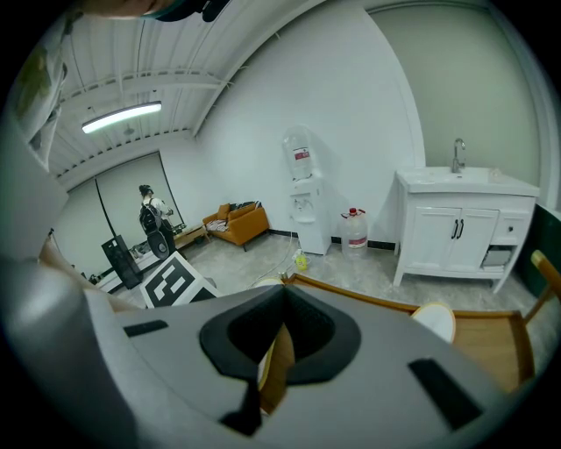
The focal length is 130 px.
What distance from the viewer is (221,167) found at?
8.170 feet

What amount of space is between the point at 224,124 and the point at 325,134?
1870 millimetres

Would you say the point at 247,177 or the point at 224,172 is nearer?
the point at 247,177

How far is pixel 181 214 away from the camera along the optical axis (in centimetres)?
279.4

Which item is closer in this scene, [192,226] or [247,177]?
[247,177]

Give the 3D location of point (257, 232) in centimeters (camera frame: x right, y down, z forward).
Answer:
(-45.3, 17.9, 212.3)

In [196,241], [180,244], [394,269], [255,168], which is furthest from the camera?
[196,241]

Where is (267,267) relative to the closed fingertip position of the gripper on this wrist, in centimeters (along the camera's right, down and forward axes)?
(-19.6, 48.9, 139.3)

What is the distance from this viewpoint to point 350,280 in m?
1.023

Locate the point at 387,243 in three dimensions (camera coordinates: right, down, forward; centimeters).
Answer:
(103.8, 22.0, 114.9)

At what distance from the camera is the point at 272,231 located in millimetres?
2313

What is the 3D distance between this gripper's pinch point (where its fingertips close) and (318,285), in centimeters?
25.7

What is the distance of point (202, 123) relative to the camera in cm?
230.0

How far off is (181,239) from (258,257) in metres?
1.980

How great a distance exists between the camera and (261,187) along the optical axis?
197.9 cm

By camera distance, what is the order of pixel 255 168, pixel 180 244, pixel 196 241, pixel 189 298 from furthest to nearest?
1. pixel 196 241
2. pixel 180 244
3. pixel 255 168
4. pixel 189 298

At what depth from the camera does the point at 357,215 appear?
3.683 ft

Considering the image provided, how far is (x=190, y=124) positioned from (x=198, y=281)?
13.257ft

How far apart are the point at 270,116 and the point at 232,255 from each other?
6.644ft

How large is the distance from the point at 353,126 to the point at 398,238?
3.613 ft

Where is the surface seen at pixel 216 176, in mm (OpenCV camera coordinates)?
(-1611, -1054, 2801)

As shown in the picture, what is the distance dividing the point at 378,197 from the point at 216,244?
2.838m

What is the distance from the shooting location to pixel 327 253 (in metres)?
1.437

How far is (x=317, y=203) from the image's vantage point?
1.272 metres

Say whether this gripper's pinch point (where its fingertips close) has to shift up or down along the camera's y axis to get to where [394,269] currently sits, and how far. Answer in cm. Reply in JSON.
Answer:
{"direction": "down", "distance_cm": 36.7}

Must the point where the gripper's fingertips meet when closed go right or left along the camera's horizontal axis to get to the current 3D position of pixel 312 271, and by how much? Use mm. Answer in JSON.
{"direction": "right", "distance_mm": 280}

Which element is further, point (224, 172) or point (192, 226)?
point (192, 226)
